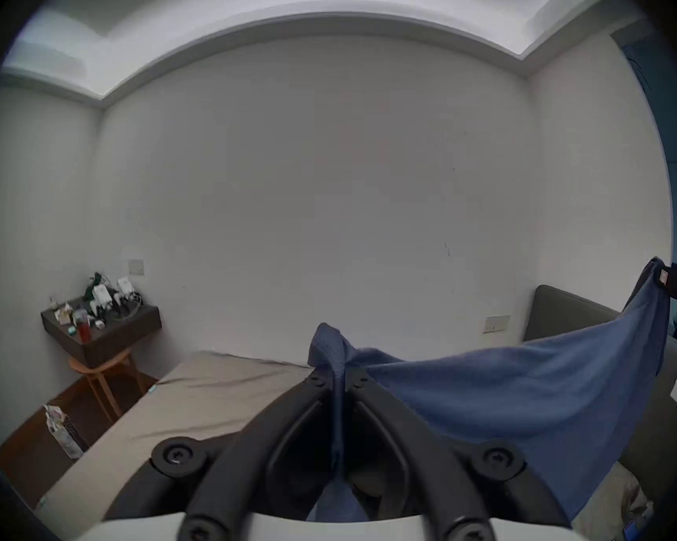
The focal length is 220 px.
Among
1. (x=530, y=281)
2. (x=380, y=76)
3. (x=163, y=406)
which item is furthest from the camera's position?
(x=530, y=281)

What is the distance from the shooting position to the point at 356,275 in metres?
1.01

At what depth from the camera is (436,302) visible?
102.5 cm

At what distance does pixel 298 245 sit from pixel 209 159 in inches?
26.21

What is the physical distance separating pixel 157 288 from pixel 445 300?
1.62 meters

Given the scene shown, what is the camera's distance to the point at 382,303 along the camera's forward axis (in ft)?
3.39

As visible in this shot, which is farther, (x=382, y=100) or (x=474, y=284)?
(x=474, y=284)

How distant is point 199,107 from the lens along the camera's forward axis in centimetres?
87.1

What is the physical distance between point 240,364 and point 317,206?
894 millimetres

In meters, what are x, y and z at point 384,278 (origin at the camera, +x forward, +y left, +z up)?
(1.012, -0.208, -0.039)

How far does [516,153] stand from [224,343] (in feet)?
6.36

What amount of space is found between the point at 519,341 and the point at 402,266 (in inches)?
37.63

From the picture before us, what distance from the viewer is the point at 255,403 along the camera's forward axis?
0.79 meters

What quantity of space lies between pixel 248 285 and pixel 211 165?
64.1cm

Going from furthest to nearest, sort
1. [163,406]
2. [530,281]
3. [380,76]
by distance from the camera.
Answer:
1. [530,281]
2. [380,76]
3. [163,406]

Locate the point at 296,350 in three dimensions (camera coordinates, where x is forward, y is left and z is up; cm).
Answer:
(109.4, 21.4, -41.0)

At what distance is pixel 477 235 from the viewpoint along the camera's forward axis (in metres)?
0.96

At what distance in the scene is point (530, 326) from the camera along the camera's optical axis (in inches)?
38.49

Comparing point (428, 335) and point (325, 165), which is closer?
point (325, 165)

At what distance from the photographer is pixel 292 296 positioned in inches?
41.01

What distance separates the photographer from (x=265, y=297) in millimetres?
1047

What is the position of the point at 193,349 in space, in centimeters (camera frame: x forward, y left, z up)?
(113.1, 88.5, -47.9)

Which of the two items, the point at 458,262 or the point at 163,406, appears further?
the point at 458,262
